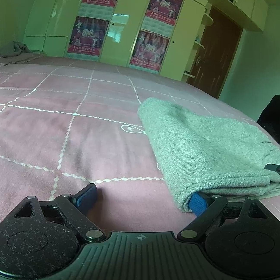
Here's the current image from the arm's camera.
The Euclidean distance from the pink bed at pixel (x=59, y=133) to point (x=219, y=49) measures 11 feet.
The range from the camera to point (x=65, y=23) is 5 feet.
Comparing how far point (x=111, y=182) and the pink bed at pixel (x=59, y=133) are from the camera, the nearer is point (x=111, y=182).
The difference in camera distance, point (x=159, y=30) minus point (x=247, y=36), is -2 feet.
